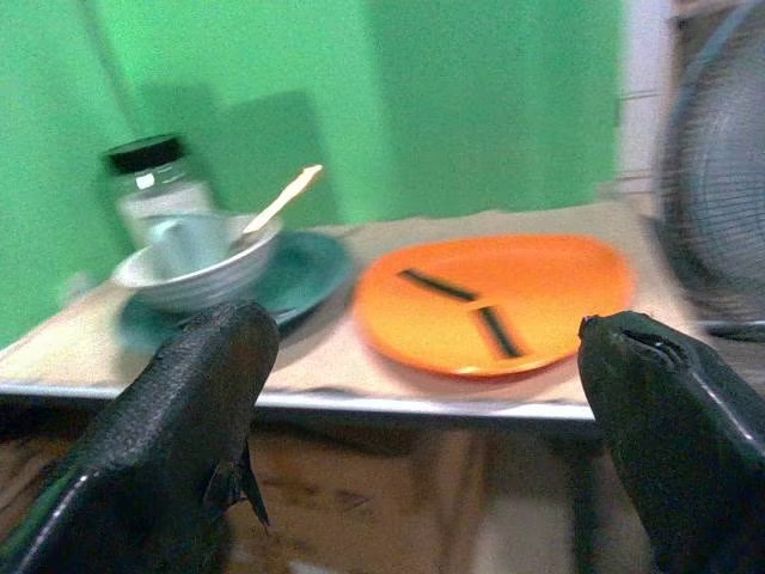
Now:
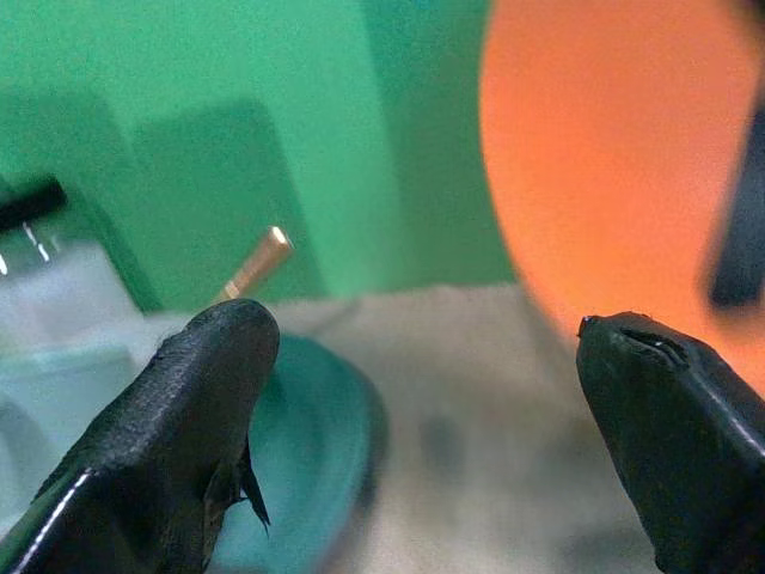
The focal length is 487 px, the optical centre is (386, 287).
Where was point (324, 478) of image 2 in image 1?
[325, 291]
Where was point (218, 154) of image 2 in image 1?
[277, 125]
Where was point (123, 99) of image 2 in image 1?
[222, 89]
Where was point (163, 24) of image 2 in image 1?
[249, 44]
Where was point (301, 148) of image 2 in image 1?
[330, 123]
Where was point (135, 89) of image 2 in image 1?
[230, 82]
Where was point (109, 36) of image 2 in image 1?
[217, 50]
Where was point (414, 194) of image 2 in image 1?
[399, 154]
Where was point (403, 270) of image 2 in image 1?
[393, 206]
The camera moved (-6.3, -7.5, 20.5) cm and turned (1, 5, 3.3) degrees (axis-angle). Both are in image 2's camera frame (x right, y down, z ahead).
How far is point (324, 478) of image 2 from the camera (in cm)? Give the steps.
In image 1: (325, 291)
Lens distortion: small
Corrected for the turn = (325, 291) rotated by (-1, -5, -3.3) degrees = (282, 304)
Parallax in y = 304 − 478 = -174 px
Pixels from centre = 304 − 287 = 17 px
Depth = (focal length × move down − pixels from centre × move ahead) ÷ parallax = (487 × (-7.5) − 17 × 20.5) ÷ (-174) = (-3652.5 − 348.5) ÷ (-174) = -4001 ÷ (-174) = 23.0 cm
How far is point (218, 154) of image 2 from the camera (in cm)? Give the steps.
In image 1: (277, 125)
Lens distortion: small
Corrected for the turn = (277, 125) rotated by (-1, -5, -3.3) degrees = (223, 138)
Parallax in y = 138 − 154 = -16 px
Pixels from centre = 138 − 287 = -149 px
Depth = (focal length × move down − pixels from centre × move ahead) ÷ parallax = (487 × (-7.5) − (-149) × 20.5) ÷ (-16) = (-3652.5 − (-3054.5)) ÷ (-16) = -598 ÷ (-16) = 37.4 cm
